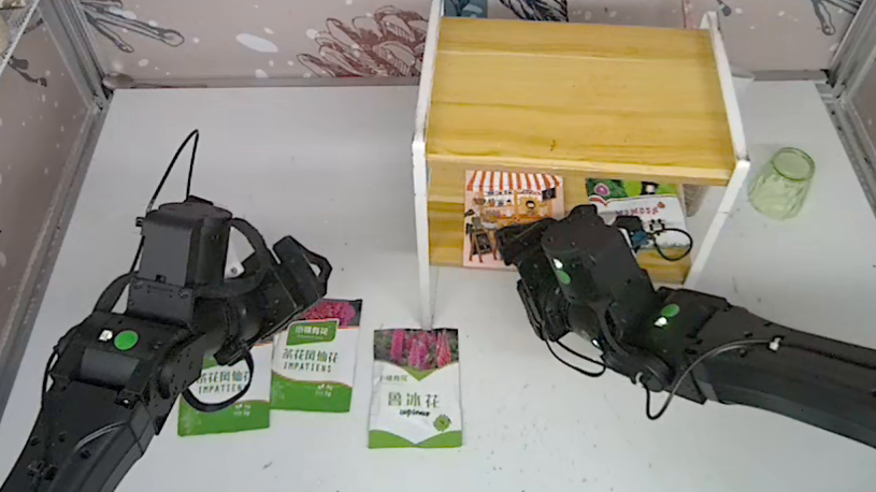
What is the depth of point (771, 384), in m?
0.55
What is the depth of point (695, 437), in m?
0.89
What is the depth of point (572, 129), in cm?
73.4
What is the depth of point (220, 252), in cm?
61.4
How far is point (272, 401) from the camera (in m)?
0.90
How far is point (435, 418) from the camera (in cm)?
88.3
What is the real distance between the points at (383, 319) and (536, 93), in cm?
37.7
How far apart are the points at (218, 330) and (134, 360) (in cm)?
11.2
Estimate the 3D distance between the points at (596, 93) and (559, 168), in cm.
10.0
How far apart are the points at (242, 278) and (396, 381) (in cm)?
29.3
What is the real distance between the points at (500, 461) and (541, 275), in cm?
24.1
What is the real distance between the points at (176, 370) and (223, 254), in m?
0.10
